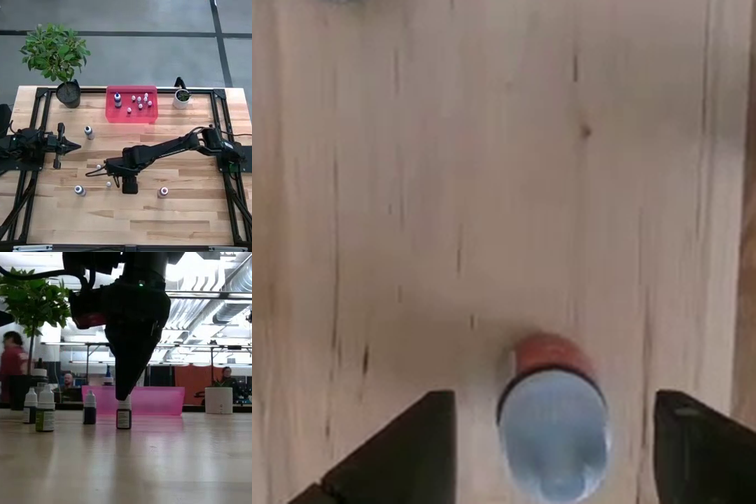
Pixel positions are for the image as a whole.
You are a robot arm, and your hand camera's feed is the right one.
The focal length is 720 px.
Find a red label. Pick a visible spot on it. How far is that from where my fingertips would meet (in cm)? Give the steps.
Where the fingertips would meet: at (564, 419), depth ≈ 10.9 cm
Red label: at (549, 354), depth ≈ 13.0 cm
Ahead = object depth − fingertip depth = 13.0 − 10.9 = 2.1 cm
Right of the fingertips ≈ -0.1 cm
Down from the fingertips ≈ -0.8 cm
Distance = √(ahead² + right² + down²) = √(2.1² + (-0.1)² + (-0.8)²) = 2.2 cm
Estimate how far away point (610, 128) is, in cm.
13.5
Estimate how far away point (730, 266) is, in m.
0.139
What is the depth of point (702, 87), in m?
0.134
